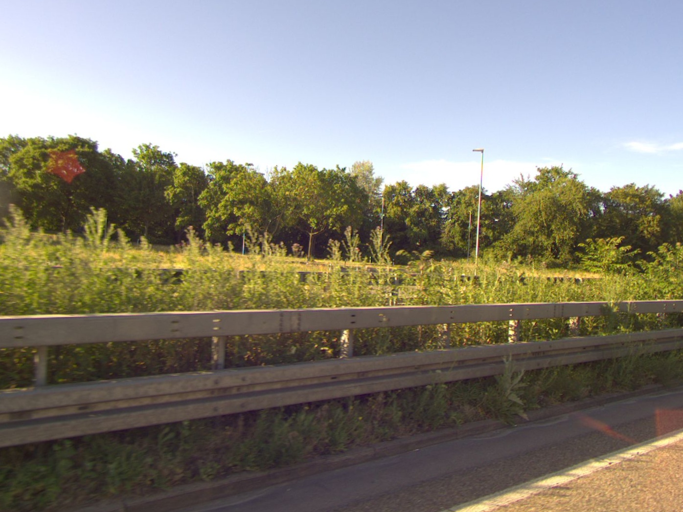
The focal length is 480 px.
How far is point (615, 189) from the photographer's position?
84.0 metres

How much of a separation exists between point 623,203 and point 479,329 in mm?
88893

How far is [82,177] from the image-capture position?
5865 centimetres

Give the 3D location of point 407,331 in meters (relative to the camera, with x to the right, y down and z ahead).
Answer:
(0.77, 0.86, 5.74)

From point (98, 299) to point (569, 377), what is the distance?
5.53 metres

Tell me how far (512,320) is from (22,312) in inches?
210

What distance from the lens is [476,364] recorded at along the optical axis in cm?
521

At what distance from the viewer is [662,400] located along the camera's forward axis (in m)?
6.18

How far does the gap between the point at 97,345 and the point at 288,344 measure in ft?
5.65

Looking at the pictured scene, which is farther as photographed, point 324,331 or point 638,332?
point 638,332

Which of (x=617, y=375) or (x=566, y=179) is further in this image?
(x=566, y=179)

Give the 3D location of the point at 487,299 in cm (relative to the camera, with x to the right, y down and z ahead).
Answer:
(196, 57, 669)

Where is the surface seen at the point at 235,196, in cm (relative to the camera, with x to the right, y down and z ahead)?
(-1289, -696, 5756)

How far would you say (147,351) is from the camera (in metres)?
4.19

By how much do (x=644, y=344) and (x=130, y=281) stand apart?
7.00 meters

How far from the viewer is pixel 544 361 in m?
5.89

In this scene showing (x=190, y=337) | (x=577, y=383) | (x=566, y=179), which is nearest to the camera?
(x=190, y=337)

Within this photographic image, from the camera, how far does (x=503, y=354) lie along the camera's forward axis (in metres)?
5.26

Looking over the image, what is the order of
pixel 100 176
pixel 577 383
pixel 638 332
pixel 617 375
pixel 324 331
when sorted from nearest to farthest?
pixel 324 331 → pixel 577 383 → pixel 617 375 → pixel 638 332 → pixel 100 176

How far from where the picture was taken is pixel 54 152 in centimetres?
5829

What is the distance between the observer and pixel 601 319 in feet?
22.9

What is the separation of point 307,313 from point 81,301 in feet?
6.17

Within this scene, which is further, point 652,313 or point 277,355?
point 652,313
